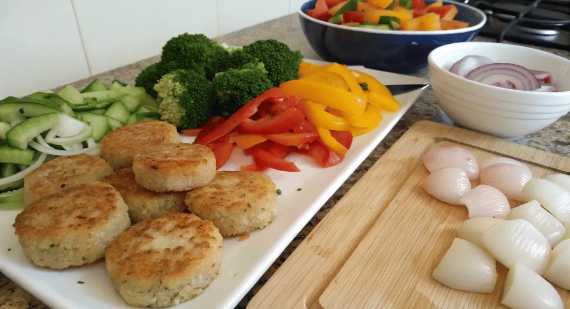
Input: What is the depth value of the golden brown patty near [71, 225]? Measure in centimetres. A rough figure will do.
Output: Depth: 29 centimetres.
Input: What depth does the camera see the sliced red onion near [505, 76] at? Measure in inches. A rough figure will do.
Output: Depth: 17 inches.
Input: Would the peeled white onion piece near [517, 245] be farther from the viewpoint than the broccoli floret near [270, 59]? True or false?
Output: False.
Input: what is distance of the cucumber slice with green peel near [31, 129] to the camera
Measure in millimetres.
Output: 367 millimetres, roughly.
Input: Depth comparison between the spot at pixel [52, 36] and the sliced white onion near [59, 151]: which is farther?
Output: The spot at pixel [52, 36] is deeper.
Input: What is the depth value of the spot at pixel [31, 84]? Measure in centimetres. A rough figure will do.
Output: 51 centimetres.
